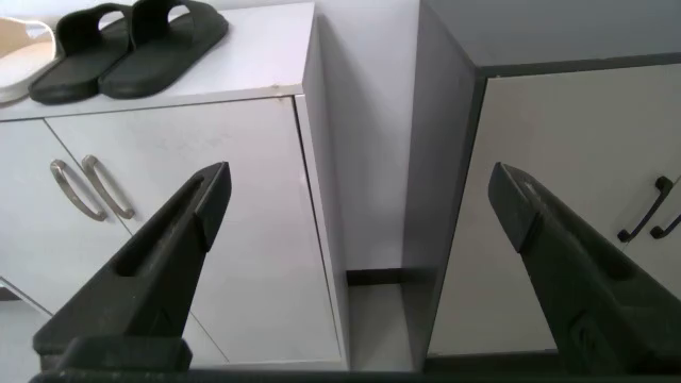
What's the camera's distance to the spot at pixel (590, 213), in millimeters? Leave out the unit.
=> 518
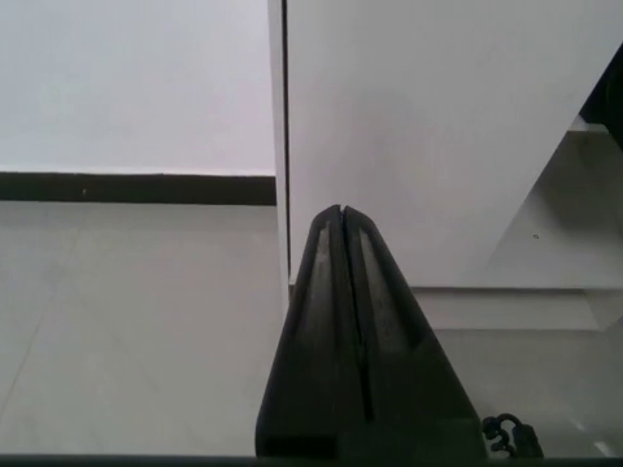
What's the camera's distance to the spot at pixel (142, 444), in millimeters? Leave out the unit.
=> 485
